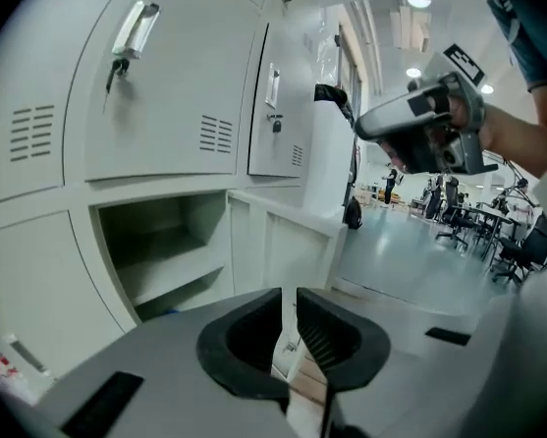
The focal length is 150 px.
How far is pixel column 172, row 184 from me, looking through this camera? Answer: 22.1 cm
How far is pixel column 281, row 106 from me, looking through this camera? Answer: 34.6 cm
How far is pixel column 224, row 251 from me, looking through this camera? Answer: 35.0 cm
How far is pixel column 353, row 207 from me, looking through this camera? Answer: 198.2 cm
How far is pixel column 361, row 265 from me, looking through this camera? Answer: 120.4 cm
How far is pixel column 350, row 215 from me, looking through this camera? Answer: 202.9 cm
